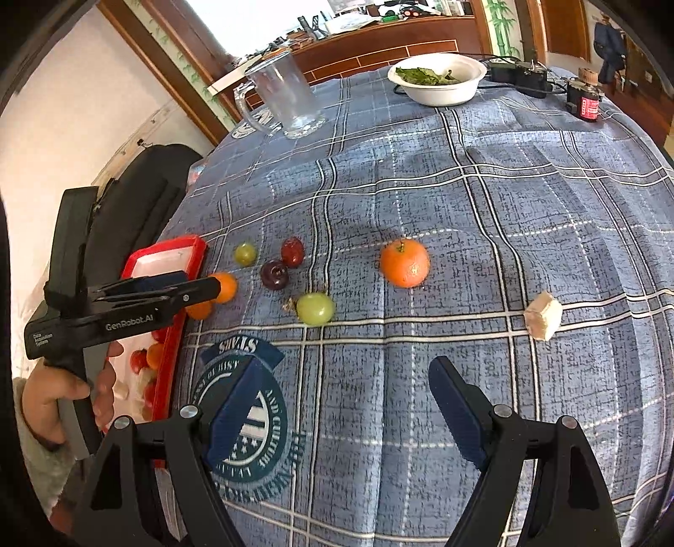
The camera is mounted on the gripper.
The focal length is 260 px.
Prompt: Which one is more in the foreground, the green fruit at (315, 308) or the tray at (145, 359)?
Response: The green fruit.

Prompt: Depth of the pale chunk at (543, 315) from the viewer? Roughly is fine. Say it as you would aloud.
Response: Twelve centimetres.

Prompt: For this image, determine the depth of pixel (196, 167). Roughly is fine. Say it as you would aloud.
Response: Eighty-six centimetres.

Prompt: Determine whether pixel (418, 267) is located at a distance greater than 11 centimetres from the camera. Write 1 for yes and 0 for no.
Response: 1

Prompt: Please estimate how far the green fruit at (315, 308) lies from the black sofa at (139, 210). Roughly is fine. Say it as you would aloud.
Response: One hundred fifteen centimetres.

